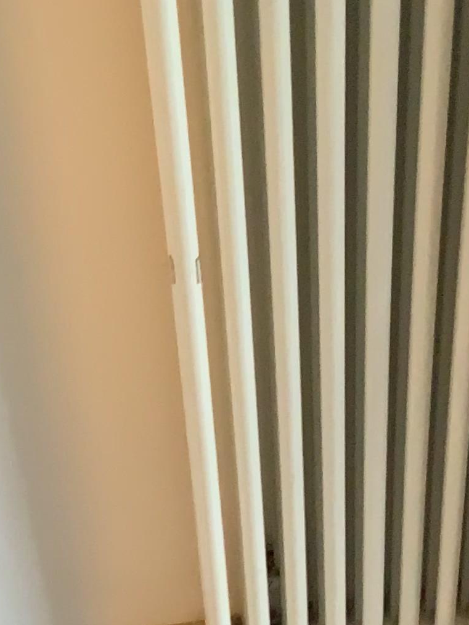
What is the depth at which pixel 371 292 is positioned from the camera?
0.97 meters

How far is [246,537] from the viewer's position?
109 cm

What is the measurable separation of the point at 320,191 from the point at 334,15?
0.51 ft

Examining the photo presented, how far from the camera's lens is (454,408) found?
1059mm

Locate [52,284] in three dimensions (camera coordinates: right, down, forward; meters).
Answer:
(-0.19, -0.03, 1.03)

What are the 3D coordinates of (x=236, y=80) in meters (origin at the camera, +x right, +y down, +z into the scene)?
(0.00, -0.20, 0.84)

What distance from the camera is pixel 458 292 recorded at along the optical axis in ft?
3.15

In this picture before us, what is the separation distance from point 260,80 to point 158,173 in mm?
153

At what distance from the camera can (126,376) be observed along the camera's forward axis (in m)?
1.10

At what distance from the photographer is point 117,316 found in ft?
3.49

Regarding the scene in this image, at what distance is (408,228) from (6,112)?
1.31ft

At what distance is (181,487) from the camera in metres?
1.20

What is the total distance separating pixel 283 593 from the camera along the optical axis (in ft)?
3.70

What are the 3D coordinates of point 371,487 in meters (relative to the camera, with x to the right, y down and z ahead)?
(0.15, 0.19, 1.08)

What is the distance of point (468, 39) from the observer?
83 centimetres
